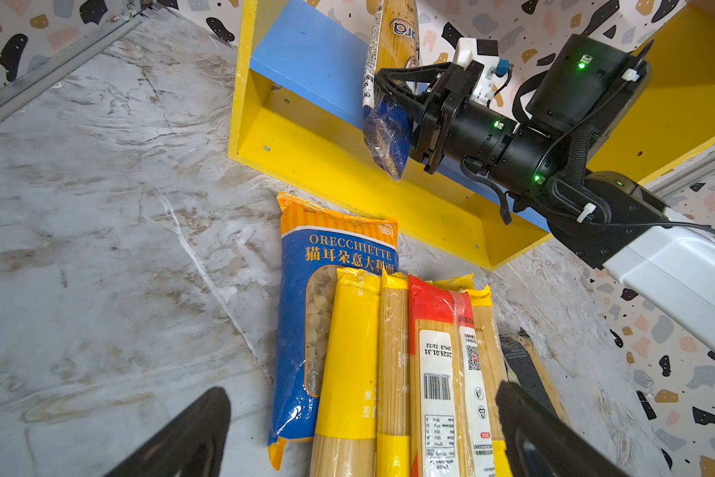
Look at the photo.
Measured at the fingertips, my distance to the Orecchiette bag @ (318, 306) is 8.2 inches.
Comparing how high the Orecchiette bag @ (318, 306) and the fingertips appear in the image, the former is higher.
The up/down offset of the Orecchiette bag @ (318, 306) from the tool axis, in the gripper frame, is 3.9 inches down.
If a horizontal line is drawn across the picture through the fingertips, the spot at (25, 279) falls above it.
